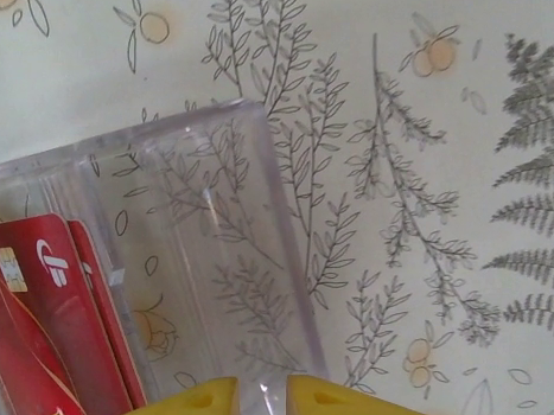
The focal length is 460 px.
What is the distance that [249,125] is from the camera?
0.14 m

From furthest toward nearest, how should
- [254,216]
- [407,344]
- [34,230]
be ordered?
[407,344] > [254,216] > [34,230]

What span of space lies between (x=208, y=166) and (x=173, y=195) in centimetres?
1.4

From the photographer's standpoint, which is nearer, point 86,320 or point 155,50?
point 86,320

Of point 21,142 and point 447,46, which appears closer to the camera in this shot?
point 21,142

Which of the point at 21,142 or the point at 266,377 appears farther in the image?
the point at 266,377

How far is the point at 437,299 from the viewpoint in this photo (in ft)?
0.56

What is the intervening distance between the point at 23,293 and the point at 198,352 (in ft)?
0.21

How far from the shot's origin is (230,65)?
14.0cm

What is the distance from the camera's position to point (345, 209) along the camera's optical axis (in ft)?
0.51

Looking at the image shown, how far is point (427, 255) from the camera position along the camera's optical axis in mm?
167

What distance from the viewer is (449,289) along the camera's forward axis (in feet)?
0.56

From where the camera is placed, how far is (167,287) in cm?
14.2

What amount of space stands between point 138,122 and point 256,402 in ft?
0.33

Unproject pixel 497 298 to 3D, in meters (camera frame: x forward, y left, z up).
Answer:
(0.178, -0.084, -0.035)

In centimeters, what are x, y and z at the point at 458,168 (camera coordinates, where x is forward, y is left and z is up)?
(16.7, -6.4, 1.4)

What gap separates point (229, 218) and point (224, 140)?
0.080 ft

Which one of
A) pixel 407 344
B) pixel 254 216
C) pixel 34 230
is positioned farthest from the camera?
pixel 407 344

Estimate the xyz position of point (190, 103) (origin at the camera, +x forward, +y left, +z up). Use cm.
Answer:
(13.8, 2.6, 3.1)

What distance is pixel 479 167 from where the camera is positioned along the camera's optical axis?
16.9cm

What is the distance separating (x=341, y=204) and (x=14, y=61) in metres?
0.11

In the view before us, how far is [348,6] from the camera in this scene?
14.9cm

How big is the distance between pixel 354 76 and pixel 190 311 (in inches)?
3.61
